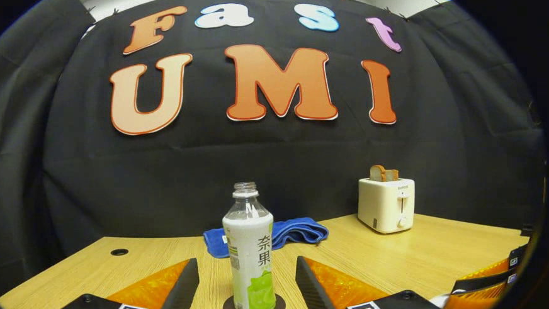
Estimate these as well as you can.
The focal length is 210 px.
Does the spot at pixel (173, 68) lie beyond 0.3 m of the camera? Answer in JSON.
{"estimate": true}
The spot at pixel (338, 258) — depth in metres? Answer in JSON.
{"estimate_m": 0.375}
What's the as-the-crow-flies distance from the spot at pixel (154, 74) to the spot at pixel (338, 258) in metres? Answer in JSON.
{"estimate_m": 0.814}
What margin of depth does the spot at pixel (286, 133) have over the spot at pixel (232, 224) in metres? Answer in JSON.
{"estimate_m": 0.419}
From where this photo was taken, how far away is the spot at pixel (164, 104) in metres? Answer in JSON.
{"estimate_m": 0.539}
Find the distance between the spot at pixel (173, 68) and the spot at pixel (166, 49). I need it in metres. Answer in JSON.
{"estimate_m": 0.137}
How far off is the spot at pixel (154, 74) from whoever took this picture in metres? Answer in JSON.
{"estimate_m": 0.550}
